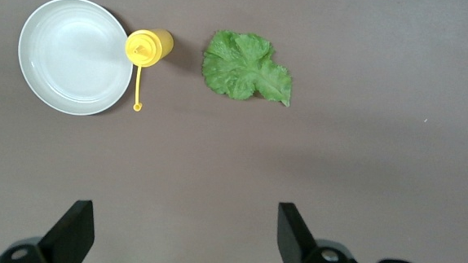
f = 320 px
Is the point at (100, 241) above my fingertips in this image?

no

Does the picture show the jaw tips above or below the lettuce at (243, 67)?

below

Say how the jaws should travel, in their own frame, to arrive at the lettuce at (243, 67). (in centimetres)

7.1 right, then 6.2 up, then 37.4 forward

